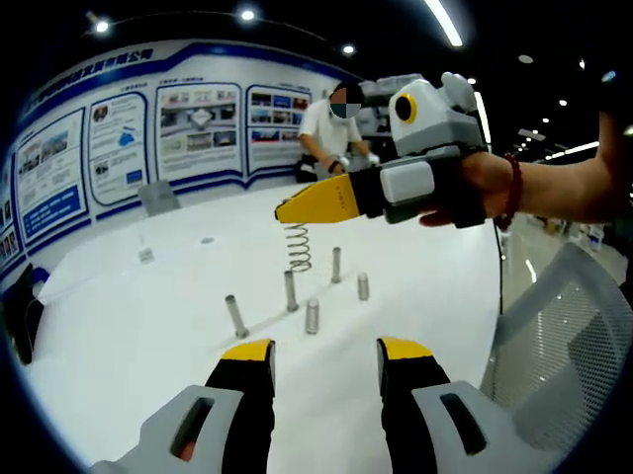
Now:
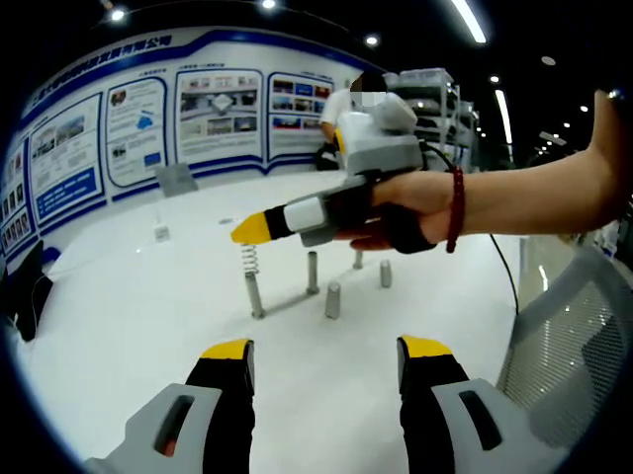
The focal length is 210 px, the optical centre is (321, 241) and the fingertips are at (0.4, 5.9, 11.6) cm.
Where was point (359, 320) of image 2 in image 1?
[339, 332]
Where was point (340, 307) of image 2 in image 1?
[319, 322]
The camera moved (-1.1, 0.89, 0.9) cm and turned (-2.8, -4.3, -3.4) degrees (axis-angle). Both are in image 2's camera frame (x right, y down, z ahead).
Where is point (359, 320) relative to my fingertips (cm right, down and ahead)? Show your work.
In image 1: (339, 332)
Lens distortion: too large to triangulate
Depth by eye: about 22.5 cm
Right of the camera: about 4.4 cm
Down from the camera: about 9.0 cm
Offset = (right, down, depth) - fingertips = (4.4, 9.0, 22.5) - (0.4, 5.9, 11.6) = (4.0, 3.1, 10.9) cm
Is that point where the fingertips would close? no
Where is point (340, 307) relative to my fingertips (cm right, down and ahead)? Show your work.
In image 1: (319, 322)
Lens distortion: small
With the camera's turn undone = (319, 322) rotated by (2.8, 4.3, 3.4) degrees = (330, 311)
Shift in x = 330 - 340 = -10 px
Pixels from centre = 330 - 321 = 9 px
Depth = (focal length * move right - pixels from centre * move ahead) / shift = (210 * (-1.1) - 9 * 0.9) / (-10) = (-231 - 8.1) / (-10) = -239.1 / (-10) = 23.9 cm
Right of the camera: about 2.3 cm
Down from the camera: about 7.8 cm
Offset = (right, down, depth) - fingertips = (2.3, 7.8, 23.9) - (0.4, 5.9, 11.6) = (1.9, 1.9, 12.3) cm
Is that point where the fingertips would close? no
